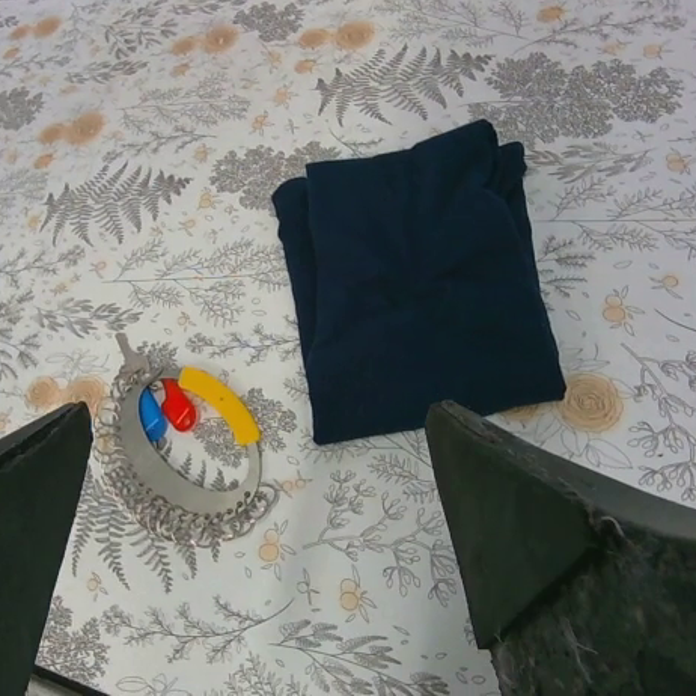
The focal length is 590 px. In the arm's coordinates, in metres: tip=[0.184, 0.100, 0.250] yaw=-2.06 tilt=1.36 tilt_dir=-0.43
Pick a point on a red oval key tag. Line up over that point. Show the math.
Red oval key tag: pixel (178, 409)
Where the gripper would land: (376, 550)
Gap right in the image ≈ -0.133 m
Gap up in the image ≈ 0.103 m
Image right, in the arm's axes = (cos(yaw), sin(yaw)) = (cos(-2.06), sin(-2.06)) = (-0.470, -0.883)
Image up, in the arm's axes = (-sin(yaw), cos(yaw)) = (0.883, -0.470)
Move = gap right × image right + gap up × image up = -0.133 × (-0.470, -0.883) + 0.103 × (0.883, -0.470) = (0.153, 0.069) m
Target = tip + move = (0.184, 0.100) + (0.153, 0.069) = (0.337, 0.169) m
Distance to move = √(0.153² + 0.069²) = 0.168 m
Lined up before moving (within 0.02 m)? 0.168 ≥ 0.02, so no
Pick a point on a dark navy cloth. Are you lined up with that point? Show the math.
Dark navy cloth: pixel (410, 255)
Where the gripper would land: (376, 550)
Gap right in the image ≈ 0.045 m
Gap up in the image ≈ 0.188 m
Image right, in the arm's axes = (cos(yaw), sin(yaw)) = (cos(-2.06), sin(-2.06)) = (-0.470, -0.883)
Image up, in the arm's axes = (-sin(yaw), cos(yaw)) = (0.883, -0.470)
Move = gap right × image right + gap up × image up = 0.045 × (-0.470, -0.883) + 0.188 × (0.883, -0.470) = (0.145, -0.128) m
Target = tip + move = (0.184, 0.100) + (0.145, -0.128) = (0.329, -0.028) m
Distance to move = √(0.145² + (-0.128)²) = 0.193 m
Lined up (within 0.02 m)? 0.193 ≥ 0.02, so no
